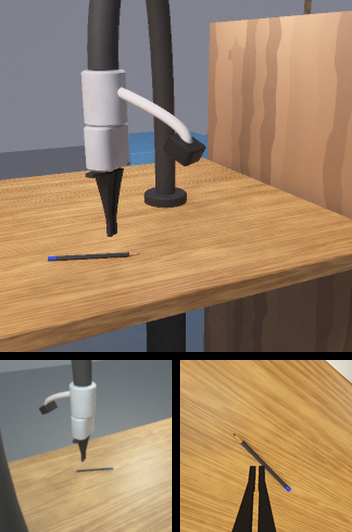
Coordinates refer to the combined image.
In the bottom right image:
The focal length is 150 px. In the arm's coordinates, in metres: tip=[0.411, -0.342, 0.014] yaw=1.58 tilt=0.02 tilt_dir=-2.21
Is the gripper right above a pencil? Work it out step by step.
Pencil: pixel (263, 462)
Where the gripper would land: (258, 448)
Gap right in the image ≈ 0.006 m
Gap up in the image ≈ -0.023 m
Image right, in the arm's axes = (cos(yaw), sin(yaw)) = (cos(1.58), sin(1.58)) = (-0.009, 1.000)
Image up, in the arm's axes = (-sin(yaw), cos(yaw)) = (-1.000, -0.009)
Move = gap right × image right + gap up × image up = 0.006 × (-0.009, 1.000) + (-0.023) × (-1.000, -0.009) = (0.023, 0.006) m
New position = tip + move = (0.411, -0.342) + (0.023, 0.006) = (0.434, -0.336) m
Length of the move = √(0.023² + 0.006²) = 0.024 m
Lined up (within 0.02 m)? 0.024 ≥ 0.02, so no
